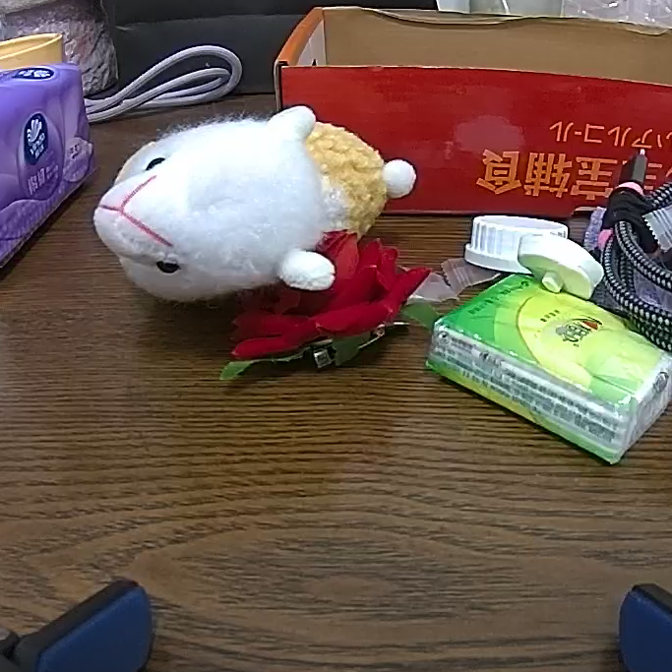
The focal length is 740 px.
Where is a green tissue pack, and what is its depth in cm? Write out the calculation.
Position in the image: (548, 355)
Opposite edges: (456, 308), (659, 413)
Size in pixels = sqrt((659 - 456)^2 + (413 - 308)^2) = 229 px
Real size: about 6.6 cm
Depth = focal length * real size / size in pixels = 740 * 6.6 / 229 = 21.3 cm
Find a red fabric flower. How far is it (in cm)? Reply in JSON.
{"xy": [280, 320], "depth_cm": 21.6}
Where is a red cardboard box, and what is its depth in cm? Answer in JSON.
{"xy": [520, 115], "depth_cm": 29.2}
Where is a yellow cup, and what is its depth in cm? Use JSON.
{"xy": [34, 49], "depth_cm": 37.2}
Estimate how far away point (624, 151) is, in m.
0.303
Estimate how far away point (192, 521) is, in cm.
17.8
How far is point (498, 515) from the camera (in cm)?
18.1
